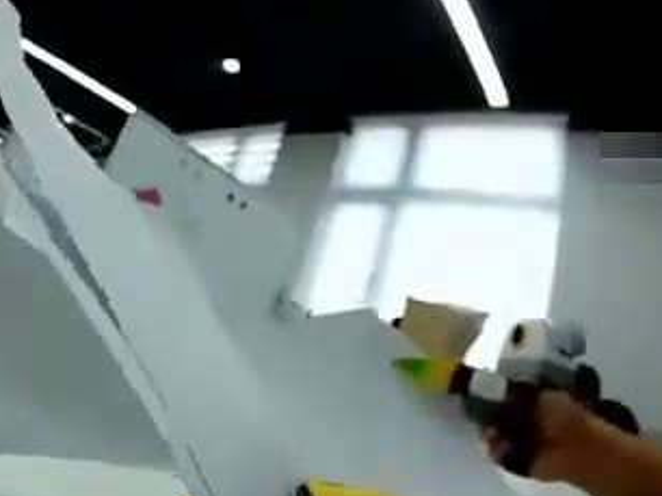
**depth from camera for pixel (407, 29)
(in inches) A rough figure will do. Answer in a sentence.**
Measured from the camera, pixel (407, 29) is 110 in away.

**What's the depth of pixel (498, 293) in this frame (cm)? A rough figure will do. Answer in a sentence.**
The z-distance from the camera to pixel (498, 293) is 257 cm.

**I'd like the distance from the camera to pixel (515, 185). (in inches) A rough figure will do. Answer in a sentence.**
Pixel (515, 185) has a depth from the camera of 108 in.

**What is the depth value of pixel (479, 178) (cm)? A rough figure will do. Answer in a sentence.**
The camera sees pixel (479, 178) at a depth of 291 cm.

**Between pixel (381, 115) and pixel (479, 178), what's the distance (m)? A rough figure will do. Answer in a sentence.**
A string stretched from pixel (381, 115) to pixel (479, 178) would measure 1.03 m.

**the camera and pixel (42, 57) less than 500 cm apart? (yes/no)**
yes

